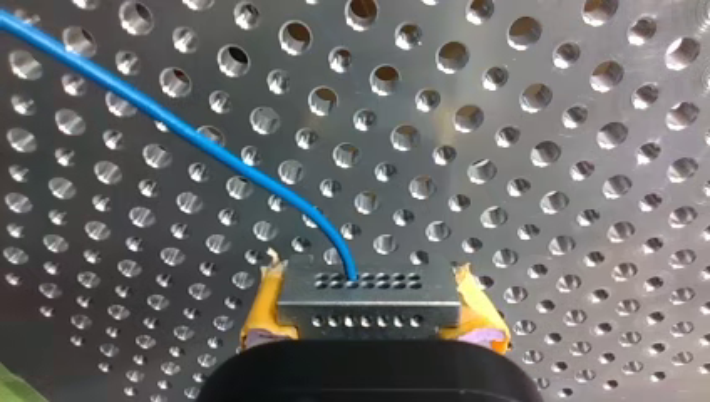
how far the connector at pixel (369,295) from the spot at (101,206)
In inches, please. Approximately 4.8 inches
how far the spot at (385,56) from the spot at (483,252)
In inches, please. Approximately 3.3 inches
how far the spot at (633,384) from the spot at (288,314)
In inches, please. Approximately 7.6 inches
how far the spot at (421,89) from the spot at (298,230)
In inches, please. Approximately 2.7 inches
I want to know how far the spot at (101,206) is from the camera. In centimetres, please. Approximately 18.4 centimetres
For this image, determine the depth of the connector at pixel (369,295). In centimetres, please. Approximately 11.3 centimetres
